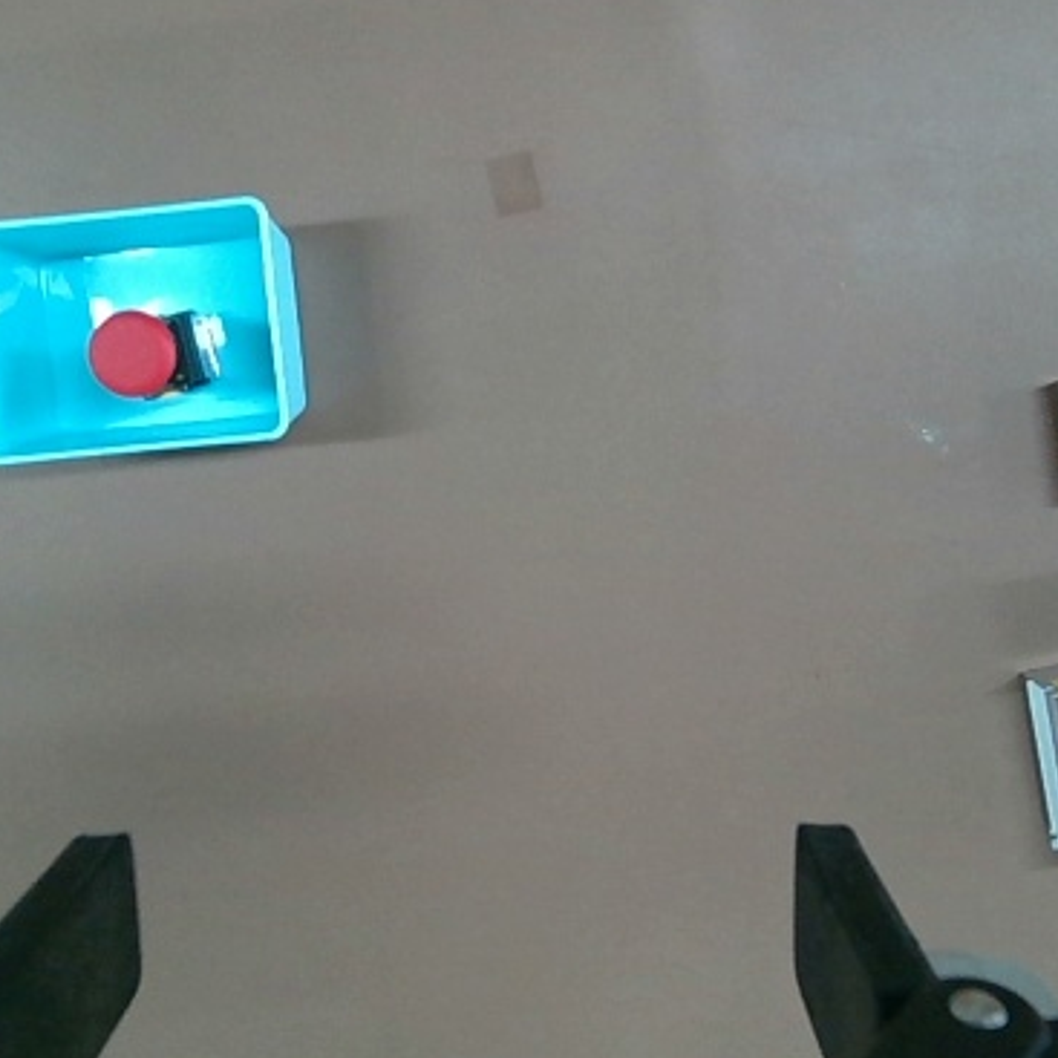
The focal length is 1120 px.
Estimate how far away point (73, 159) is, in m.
0.56
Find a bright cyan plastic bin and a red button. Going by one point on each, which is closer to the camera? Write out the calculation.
Bright cyan plastic bin: pixel (36, 283), depth ≈ 55.6 cm
Red button: pixel (134, 347), depth ≈ 49.3 cm
Comparison: 49.3 < 55.6
Answer: red button
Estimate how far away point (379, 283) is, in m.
0.57
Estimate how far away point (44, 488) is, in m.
0.58
